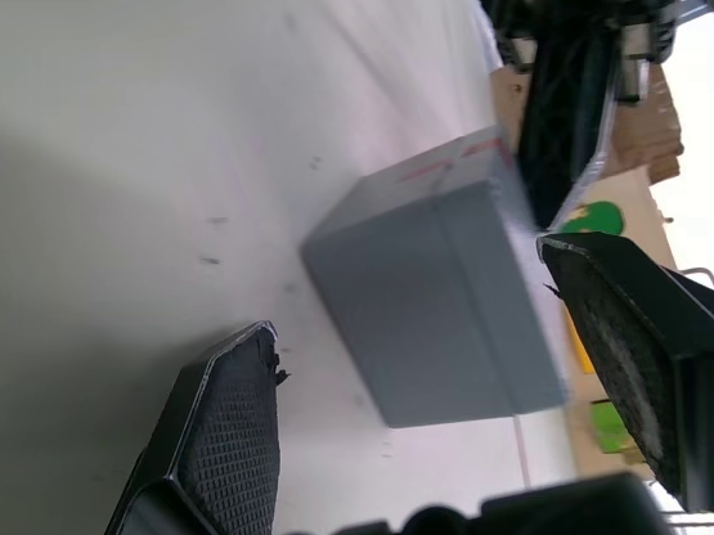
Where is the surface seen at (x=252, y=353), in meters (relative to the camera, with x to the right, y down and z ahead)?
(-0.020, 0.016, 0.094)

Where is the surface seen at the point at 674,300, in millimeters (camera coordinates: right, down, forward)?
(42, 4, 68)

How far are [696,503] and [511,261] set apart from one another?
0.066 m

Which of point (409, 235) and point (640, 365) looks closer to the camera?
point (640, 365)

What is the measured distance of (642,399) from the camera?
0.070 meters

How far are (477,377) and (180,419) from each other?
91mm

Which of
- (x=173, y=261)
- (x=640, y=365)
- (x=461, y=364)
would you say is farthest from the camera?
(x=461, y=364)

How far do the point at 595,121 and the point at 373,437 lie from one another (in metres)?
0.123

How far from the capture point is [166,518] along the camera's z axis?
6.3 cm

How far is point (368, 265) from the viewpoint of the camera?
0.434ft

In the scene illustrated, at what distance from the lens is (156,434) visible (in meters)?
0.069

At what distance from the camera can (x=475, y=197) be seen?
11.7 centimetres

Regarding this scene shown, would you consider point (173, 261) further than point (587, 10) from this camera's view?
No

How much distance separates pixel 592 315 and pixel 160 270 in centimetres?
7.8

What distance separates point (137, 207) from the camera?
9.5 centimetres

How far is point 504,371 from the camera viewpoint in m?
0.135

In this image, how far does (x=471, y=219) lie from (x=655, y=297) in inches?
2.14

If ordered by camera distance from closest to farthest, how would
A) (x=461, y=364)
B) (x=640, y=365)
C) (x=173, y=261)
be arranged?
(x=640, y=365) → (x=173, y=261) → (x=461, y=364)

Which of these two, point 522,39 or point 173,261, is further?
point 522,39

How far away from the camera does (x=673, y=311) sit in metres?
0.066

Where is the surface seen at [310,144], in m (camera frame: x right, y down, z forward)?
(-0.015, -0.039, 0.161)

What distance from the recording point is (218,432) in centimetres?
7.3

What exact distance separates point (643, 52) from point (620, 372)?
13.7cm
